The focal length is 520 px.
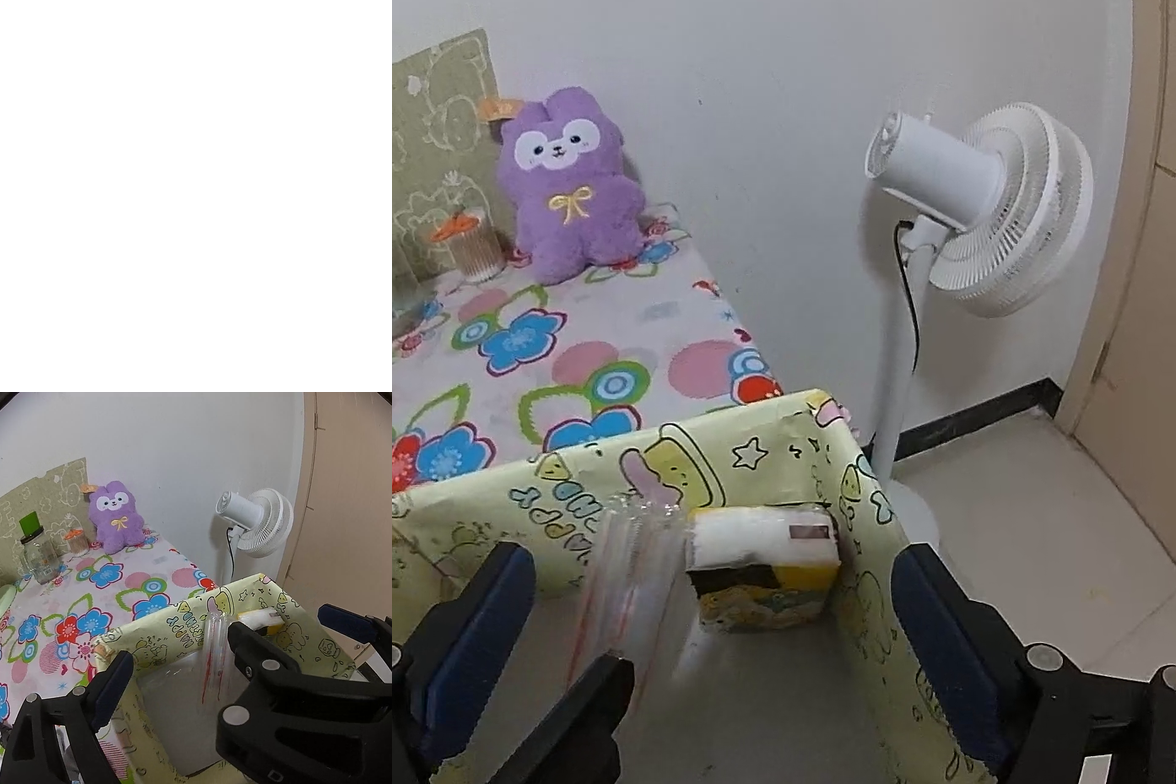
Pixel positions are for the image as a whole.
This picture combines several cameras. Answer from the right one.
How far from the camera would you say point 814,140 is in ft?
2.12

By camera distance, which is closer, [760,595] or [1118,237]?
[760,595]

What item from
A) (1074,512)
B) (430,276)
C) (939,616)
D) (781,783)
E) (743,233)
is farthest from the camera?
(1074,512)

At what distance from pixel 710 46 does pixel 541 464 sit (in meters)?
0.56

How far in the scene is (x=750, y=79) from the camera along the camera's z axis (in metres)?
0.56

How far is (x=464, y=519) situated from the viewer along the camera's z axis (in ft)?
0.56

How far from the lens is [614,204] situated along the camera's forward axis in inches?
18.55

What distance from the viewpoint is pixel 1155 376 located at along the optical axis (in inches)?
35.66

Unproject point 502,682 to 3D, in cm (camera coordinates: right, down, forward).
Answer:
(-12.7, 13.6, 18.9)

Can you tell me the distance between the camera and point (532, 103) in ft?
1.53

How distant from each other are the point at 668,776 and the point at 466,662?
5.71 inches

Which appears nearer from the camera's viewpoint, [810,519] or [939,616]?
[939,616]

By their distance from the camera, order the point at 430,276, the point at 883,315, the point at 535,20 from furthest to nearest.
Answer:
the point at 883,315, the point at 430,276, the point at 535,20

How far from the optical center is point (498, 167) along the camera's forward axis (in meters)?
0.51

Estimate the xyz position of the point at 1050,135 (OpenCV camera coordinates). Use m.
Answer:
(0.309, -0.285, 0.479)

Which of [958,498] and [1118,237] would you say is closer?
[1118,237]

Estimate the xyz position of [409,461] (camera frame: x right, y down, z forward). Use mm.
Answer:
(-272, 50, 307)

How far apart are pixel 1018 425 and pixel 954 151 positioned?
36.36 inches

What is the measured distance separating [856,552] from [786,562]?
0.02 m

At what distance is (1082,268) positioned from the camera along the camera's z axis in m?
1.00

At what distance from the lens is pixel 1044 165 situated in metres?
0.48

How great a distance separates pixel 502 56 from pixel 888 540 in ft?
2.00

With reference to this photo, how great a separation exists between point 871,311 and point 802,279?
6.04 inches
